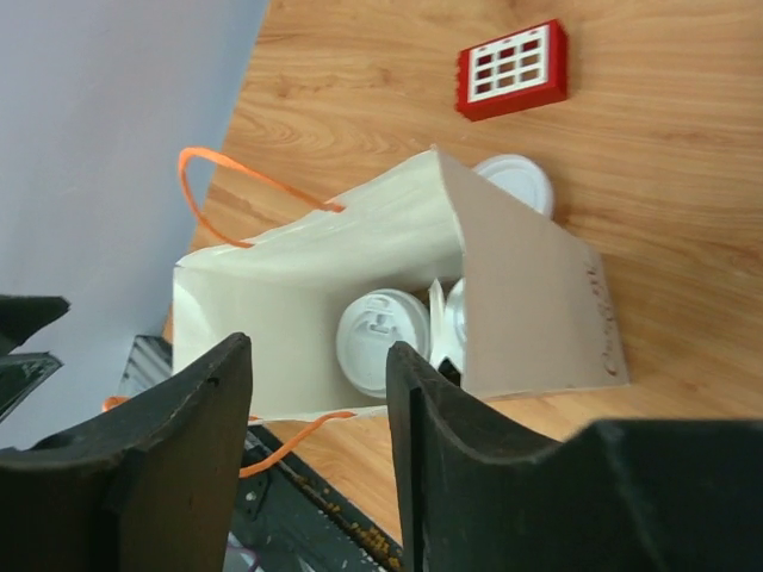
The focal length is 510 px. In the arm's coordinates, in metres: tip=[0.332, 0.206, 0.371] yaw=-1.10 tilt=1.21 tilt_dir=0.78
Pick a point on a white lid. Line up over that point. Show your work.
White lid: at (383, 318)
Where the gripper would land: (602, 377)
Offset right in the picture ≈ -0.130 m
Offset up in the picture ≈ 0.047 m
Picture right, in the arm's axes = (cos(yaw), sin(yaw)) = (cos(-1.10), sin(-1.10)) = (0.454, -0.891)
Picture up, in the arm's axes = (-sin(yaw), cos(yaw)) = (0.891, 0.454)
Move = offset right × picture right + offset up × picture up = -0.130 × (0.454, -0.891) + 0.047 × (0.891, 0.454) = (-0.017, 0.137) m
Target = tip + move = (0.332, 0.206) + (-0.017, 0.137) = (0.315, 0.343) m
Distance to move = √((-0.017)² + 0.137²) = 0.138 m
Lined up to begin with (within 0.02 m)? 0.138 ≥ 0.02, so no
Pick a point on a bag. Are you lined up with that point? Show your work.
Bag: at (271, 286)
Where the gripper would land: (602, 377)
Offset right in the picture ≈ -0.191 m
Offset up in the picture ≈ 0.070 m
Picture right, in the arm's axes = (cos(yaw), sin(yaw)) = (cos(-1.10), sin(-1.10)) = (0.454, -0.891)
Picture up, in the arm's axes = (-sin(yaw), cos(yaw)) = (0.891, 0.454)
Move = offset right × picture right + offset up × picture up = -0.191 × (0.454, -0.891) + 0.070 × (0.891, 0.454) = (-0.024, 0.202) m
Target = tip + move = (0.332, 0.206) + (-0.024, 0.202) = (0.308, 0.408) m
Distance to move = √((-0.024)² + 0.202²) = 0.203 m
Lined up (within 0.02 m)? 0.203 ≥ 0.02, so no
